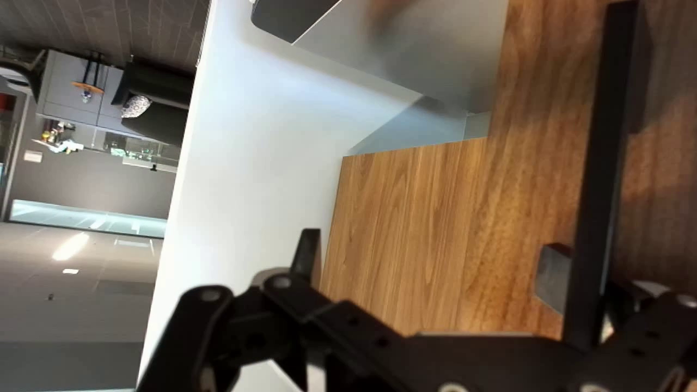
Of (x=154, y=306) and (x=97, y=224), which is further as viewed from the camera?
(x=97, y=224)

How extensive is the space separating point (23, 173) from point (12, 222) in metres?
0.696

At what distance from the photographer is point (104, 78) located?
5.406 m

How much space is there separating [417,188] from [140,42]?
4943 millimetres

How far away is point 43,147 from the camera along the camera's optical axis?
5723 millimetres

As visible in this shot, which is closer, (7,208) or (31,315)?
(31,315)

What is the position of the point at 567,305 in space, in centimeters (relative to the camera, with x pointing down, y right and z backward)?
(3.3, 6.6, -12.2)

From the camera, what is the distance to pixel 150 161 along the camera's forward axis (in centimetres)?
621.5

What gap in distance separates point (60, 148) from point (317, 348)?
23.326 feet

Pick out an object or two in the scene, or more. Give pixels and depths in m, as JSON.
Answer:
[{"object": "pale wall", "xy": [256, 136], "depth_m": 0.807}]

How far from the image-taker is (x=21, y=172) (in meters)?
5.621

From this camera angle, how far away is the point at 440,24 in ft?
1.850

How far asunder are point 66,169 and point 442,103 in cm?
650.5

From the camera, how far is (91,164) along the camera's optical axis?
234.04 inches

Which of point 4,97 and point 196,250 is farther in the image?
point 4,97

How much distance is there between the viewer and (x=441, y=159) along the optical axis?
1.903 feet

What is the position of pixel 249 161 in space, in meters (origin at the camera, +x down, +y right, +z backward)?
(-0.073, -0.205, -0.805)

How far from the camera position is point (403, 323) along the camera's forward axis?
0.589m
